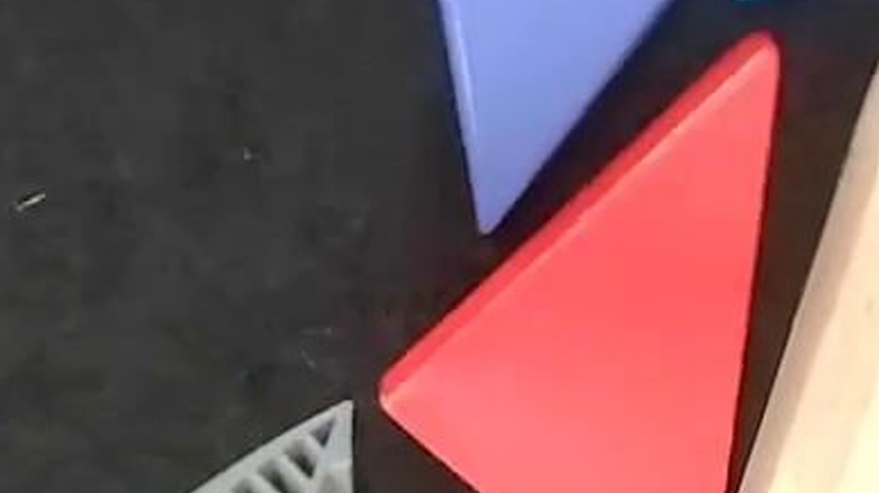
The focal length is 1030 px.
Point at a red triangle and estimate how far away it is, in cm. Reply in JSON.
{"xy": [575, 387], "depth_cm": 13.7}
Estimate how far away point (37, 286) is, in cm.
14.2
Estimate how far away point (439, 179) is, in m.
0.136
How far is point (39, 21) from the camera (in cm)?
12.8
